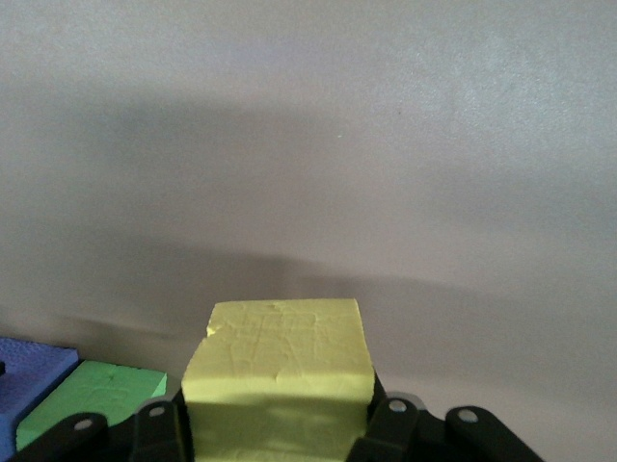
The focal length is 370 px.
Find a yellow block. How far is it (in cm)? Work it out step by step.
Pixel: (277, 382)
Edge pixels: (182, 380), (373, 380)
Span in pixels = 373 - 182 = 191 px
Physical span ~ 5.9 cm
Distance = focal length * physical span / span in pixels = 370 * 5.9 / 191 = 11.4 cm
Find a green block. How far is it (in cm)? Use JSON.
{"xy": [110, 390], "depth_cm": 22.7}
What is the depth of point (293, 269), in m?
0.227
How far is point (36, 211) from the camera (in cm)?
21.9
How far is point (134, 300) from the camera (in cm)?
23.4
